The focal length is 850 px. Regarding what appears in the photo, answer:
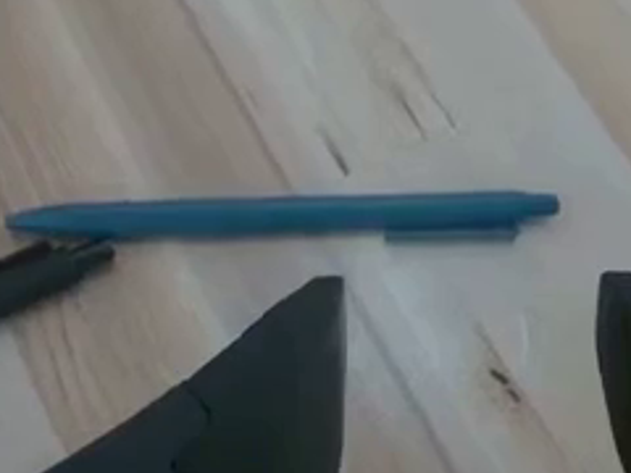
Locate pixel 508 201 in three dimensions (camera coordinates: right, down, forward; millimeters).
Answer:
(54, -10, 235)

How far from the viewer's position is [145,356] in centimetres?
21.4

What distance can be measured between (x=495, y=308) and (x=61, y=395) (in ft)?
0.366

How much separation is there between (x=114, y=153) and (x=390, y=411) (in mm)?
98

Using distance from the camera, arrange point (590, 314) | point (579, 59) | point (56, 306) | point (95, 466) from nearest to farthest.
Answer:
point (95, 466)
point (56, 306)
point (590, 314)
point (579, 59)

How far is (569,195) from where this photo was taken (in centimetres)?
24.7

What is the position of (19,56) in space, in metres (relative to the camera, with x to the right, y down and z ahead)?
(-0.080, -0.049, 0.235)

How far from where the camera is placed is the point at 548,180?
247 mm

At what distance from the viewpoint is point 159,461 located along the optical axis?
0.064m

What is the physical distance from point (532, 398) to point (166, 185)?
0.111 m

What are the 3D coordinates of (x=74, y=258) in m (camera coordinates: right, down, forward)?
(-0.057, 0.005, 0.213)

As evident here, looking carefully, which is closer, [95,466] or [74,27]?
[95,466]

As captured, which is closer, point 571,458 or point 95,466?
point 95,466

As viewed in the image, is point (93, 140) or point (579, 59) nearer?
point (93, 140)

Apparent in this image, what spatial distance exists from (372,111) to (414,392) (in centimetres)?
8.1

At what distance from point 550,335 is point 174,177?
110 mm

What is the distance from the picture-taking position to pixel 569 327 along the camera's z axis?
0.765 ft

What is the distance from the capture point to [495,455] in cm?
21.9

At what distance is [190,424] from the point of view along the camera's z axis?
0.069m

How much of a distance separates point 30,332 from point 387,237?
0.093m

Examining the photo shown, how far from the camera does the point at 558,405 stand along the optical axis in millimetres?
225

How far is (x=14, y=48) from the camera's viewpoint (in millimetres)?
235

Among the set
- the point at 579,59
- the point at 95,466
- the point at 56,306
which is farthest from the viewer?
the point at 579,59
